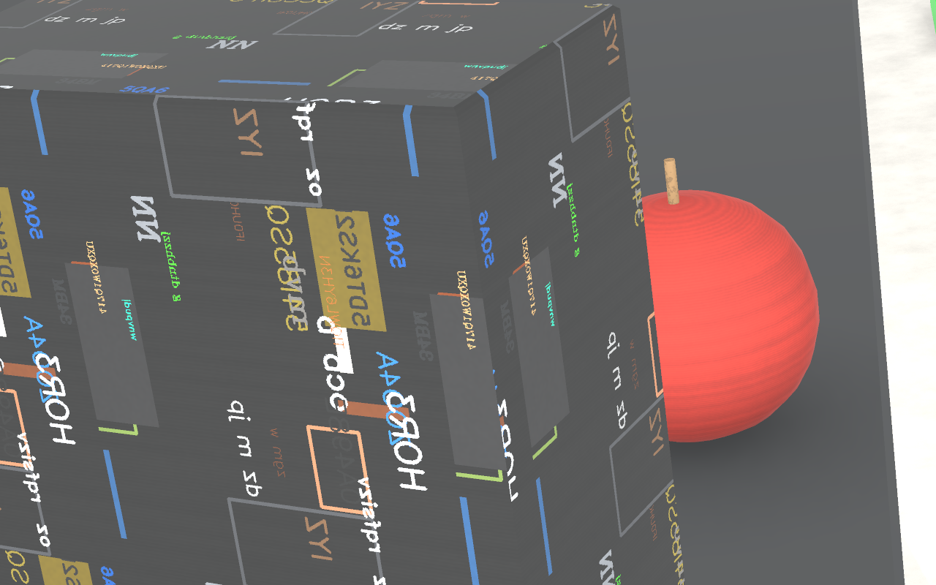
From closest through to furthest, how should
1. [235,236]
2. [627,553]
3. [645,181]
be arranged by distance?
1. [235,236]
2. [627,553]
3. [645,181]

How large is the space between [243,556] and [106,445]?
0.072ft

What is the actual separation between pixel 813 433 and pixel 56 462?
28.4 centimetres

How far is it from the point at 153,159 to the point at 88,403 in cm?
3.7

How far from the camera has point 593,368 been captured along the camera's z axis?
28.6 cm

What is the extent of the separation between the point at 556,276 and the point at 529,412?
0.052 ft

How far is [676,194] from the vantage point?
54.7 centimetres

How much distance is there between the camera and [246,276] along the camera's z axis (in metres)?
0.277

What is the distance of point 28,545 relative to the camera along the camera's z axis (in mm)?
313

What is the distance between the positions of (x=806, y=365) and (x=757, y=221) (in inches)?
1.37

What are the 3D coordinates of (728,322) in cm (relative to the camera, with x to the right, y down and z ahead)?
(5.6, 0.7, 53.0)

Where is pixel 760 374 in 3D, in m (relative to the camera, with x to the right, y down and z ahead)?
(0.064, 0.018, 0.536)

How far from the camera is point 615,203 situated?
0.945 ft

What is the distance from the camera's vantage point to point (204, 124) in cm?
27.2

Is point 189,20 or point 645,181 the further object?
point 645,181

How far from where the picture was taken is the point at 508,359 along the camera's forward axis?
26.8 centimetres

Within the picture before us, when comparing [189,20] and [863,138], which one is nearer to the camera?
[189,20]

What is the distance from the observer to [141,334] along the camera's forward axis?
0.948ft

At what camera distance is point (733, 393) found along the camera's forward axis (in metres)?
0.536

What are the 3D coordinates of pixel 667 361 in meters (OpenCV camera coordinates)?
(0.043, 0.015, 0.532)

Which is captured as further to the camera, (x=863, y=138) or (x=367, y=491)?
(x=863, y=138)

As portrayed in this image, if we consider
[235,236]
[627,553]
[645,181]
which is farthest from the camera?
[645,181]

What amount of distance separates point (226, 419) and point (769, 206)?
16.82 inches
